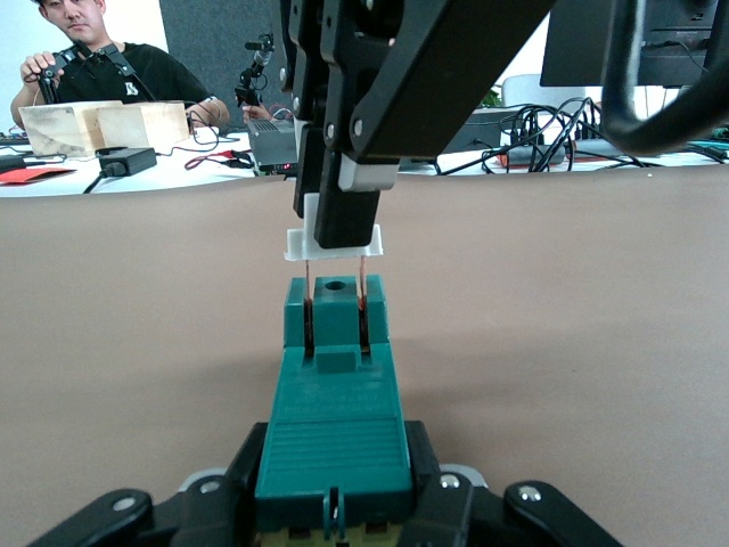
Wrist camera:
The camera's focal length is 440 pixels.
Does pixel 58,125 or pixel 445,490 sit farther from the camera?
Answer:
Pixel 58,125.
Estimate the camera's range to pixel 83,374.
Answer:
Maybe 21.3 cm.
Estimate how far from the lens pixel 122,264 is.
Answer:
I'd say 34.1 cm.
